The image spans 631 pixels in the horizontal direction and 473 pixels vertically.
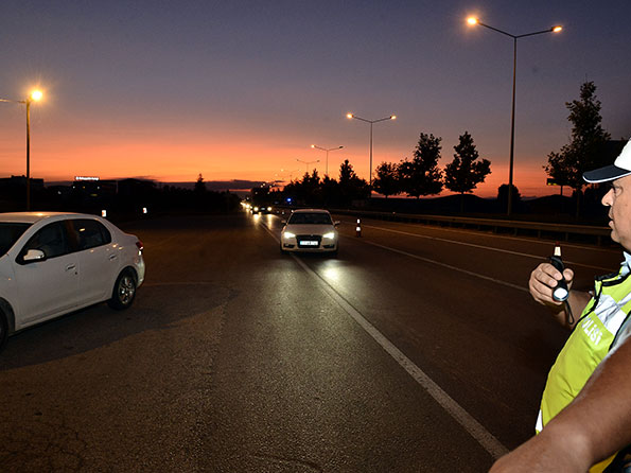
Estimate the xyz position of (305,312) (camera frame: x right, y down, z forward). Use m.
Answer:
(-0.16, 1.29, 8.46)

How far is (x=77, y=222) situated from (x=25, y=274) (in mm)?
1599

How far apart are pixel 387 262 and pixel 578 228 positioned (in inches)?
444

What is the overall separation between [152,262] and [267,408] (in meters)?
12.1

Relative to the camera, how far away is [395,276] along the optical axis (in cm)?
1240

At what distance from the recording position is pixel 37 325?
6596mm

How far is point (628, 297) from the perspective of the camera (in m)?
1.49

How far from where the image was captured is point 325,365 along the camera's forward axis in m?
5.66

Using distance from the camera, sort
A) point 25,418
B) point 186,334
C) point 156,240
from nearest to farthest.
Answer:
1. point 25,418
2. point 186,334
3. point 156,240

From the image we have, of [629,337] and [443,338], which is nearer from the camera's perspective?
[629,337]

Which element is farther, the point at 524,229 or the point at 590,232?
the point at 524,229

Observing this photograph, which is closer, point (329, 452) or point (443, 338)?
point (329, 452)

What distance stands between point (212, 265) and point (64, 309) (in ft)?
25.5

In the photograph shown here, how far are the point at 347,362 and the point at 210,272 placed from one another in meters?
8.33

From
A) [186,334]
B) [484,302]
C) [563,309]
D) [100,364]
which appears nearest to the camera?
[563,309]

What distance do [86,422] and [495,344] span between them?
490 cm

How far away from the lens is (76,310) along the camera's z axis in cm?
735

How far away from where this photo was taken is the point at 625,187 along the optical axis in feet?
5.56

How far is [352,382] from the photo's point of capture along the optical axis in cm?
510

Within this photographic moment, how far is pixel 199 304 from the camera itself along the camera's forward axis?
9138 millimetres

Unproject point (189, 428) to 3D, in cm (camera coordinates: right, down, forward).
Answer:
(-102, 156, 404)

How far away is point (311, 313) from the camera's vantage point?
837 cm

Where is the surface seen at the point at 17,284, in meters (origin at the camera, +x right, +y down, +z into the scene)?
(-3.65, 0.59, 6.19)
